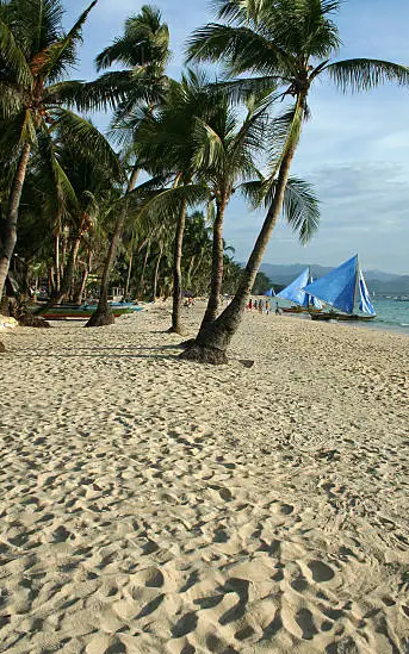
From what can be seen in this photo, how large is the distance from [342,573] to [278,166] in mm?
9184

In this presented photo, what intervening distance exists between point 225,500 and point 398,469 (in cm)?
222

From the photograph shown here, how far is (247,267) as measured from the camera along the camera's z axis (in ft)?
38.0

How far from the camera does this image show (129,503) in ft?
14.1

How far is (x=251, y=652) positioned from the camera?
2674 mm

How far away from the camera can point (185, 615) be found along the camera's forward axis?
292 centimetres

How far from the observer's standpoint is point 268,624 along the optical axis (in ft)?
9.44

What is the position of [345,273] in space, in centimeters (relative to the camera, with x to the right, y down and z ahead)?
(1199, -457, 4207)

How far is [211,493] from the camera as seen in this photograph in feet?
15.0

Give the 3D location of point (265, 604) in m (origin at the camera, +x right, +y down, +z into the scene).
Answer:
(0.37, 1.70, 3.03)

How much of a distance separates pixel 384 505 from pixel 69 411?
14.6 feet

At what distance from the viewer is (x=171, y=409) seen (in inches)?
294

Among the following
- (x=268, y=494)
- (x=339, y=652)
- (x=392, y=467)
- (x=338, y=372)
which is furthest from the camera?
(x=338, y=372)

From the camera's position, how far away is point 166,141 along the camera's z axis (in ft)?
39.1

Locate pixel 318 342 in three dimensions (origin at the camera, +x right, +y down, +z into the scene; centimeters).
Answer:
(497, 68, 2146)

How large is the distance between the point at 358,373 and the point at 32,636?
11.1 metres

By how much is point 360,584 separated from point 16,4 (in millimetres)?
14162

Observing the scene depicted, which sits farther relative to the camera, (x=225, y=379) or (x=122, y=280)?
(x=122, y=280)

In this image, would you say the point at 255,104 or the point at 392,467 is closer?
the point at 392,467

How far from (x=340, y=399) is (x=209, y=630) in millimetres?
6852

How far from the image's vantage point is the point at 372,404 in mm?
8932

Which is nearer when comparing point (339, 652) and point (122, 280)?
point (339, 652)

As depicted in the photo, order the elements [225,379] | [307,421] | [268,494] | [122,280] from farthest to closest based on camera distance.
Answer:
[122,280] → [225,379] → [307,421] → [268,494]
